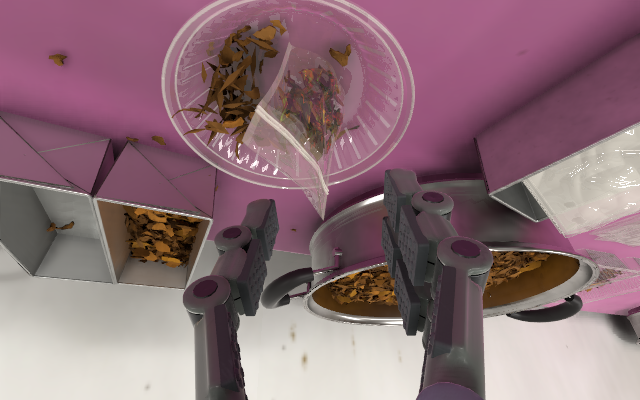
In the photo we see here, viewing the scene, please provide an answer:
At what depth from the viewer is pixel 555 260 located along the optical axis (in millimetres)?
422

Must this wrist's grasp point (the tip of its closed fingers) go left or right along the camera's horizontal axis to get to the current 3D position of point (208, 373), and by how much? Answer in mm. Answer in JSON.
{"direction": "left", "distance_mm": 32}

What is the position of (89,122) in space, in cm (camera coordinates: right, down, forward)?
(-20.4, -6.8, 26.6)

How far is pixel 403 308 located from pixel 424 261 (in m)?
0.029

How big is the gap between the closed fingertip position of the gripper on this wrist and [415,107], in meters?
0.166

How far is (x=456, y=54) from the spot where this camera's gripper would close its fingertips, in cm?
16.8

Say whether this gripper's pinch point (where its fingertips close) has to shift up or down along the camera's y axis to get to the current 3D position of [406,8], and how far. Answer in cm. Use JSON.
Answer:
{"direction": "up", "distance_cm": 13.3}

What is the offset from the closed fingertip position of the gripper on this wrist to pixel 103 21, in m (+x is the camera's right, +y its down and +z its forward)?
(-0.145, -0.125, 0.049)

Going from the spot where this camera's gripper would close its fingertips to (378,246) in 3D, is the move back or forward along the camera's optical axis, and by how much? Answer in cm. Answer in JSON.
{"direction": "forward", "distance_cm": 17.3}

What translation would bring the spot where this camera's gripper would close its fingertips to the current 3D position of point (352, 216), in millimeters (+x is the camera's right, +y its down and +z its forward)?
(34, 10, 216)

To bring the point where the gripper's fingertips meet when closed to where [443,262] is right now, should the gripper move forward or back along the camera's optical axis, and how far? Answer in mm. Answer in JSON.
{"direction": "back", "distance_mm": 59}

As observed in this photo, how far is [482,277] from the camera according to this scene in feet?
0.274

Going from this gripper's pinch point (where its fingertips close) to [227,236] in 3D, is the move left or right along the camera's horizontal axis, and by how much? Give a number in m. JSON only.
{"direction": "left", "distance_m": 0.042}

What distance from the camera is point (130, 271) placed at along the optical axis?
0.441 metres

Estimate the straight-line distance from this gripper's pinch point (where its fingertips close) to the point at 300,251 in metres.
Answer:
0.388

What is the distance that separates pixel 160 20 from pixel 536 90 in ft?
0.949

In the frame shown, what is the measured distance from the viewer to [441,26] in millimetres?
203

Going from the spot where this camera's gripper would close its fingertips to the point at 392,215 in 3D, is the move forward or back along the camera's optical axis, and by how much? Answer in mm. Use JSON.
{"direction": "back", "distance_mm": 20}

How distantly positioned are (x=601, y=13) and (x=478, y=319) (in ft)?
0.807

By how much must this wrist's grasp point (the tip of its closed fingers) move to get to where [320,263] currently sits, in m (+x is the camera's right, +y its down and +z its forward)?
(-0.004, 0.072, 0.243)
